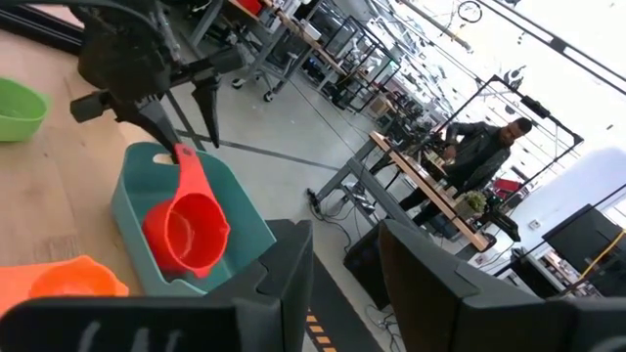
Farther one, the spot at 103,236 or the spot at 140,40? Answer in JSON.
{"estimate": "spot at 103,236"}

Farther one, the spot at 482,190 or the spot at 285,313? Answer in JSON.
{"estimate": "spot at 482,190"}

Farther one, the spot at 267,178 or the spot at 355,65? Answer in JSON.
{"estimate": "spot at 355,65"}

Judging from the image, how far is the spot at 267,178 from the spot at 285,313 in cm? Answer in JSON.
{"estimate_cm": 254.4}

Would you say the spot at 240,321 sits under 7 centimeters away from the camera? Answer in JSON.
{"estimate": true}

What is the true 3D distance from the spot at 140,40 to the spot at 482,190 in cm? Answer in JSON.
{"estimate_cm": 259.3}

